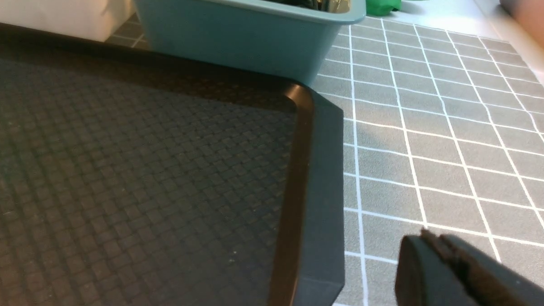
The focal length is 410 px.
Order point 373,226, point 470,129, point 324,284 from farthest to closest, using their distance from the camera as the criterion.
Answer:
1. point 470,129
2. point 373,226
3. point 324,284

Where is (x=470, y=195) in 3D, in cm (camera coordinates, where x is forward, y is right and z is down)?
(34.5, 16.8, 3.6)

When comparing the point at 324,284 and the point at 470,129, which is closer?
the point at 324,284

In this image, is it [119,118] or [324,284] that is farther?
[119,118]

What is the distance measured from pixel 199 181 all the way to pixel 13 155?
137 mm

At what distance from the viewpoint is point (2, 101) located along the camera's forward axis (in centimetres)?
35.3

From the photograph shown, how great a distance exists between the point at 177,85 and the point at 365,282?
258 mm

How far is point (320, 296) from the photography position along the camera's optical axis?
21.5 centimetres

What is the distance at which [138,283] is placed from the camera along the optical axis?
0.239 m

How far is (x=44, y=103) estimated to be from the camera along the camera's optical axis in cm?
35.9

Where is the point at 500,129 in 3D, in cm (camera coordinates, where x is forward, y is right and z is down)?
(43.4, 24.3, -2.4)

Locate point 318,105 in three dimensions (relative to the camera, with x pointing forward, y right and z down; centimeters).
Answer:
(36.5, 4.1, -4.3)

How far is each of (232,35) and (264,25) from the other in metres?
0.036

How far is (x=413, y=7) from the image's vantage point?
71.1 cm

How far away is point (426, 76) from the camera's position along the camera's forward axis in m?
0.511

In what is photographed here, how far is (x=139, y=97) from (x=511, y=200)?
1.115ft

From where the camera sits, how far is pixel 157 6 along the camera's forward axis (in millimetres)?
385

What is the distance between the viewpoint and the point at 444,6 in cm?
74.0

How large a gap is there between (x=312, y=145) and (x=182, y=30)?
0.187 m

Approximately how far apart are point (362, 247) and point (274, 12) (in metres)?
0.213

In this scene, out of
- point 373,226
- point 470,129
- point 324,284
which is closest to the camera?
point 324,284

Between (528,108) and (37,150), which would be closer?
(37,150)

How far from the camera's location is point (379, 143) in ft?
1.269
